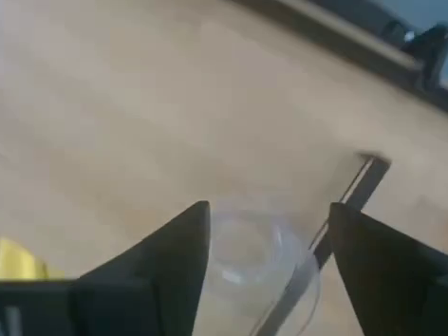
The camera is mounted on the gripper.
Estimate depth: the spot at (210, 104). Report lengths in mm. The spot at (210, 104) sits about 225 millimetres away.
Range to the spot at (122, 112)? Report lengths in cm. About 23.1 centimetres.
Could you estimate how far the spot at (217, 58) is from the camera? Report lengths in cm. 22.3 centimetres or so.
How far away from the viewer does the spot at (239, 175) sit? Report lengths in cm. The spot at (239, 175) sits about 22.6 centimetres away.
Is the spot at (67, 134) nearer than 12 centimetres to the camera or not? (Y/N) N
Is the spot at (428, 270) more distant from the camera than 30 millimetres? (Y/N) Y
